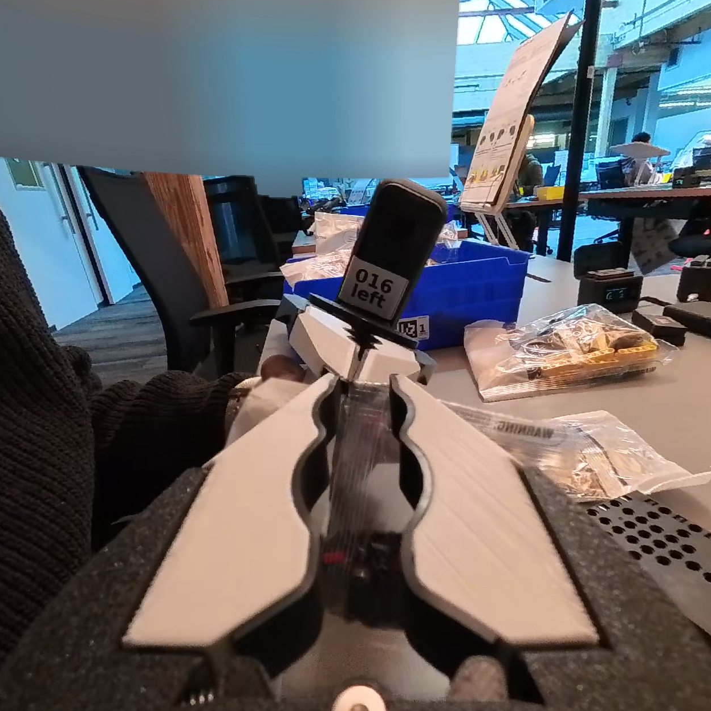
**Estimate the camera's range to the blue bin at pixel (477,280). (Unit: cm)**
55.0

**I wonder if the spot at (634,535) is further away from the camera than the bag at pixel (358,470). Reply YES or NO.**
YES

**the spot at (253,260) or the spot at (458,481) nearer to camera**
spot at (458,481)

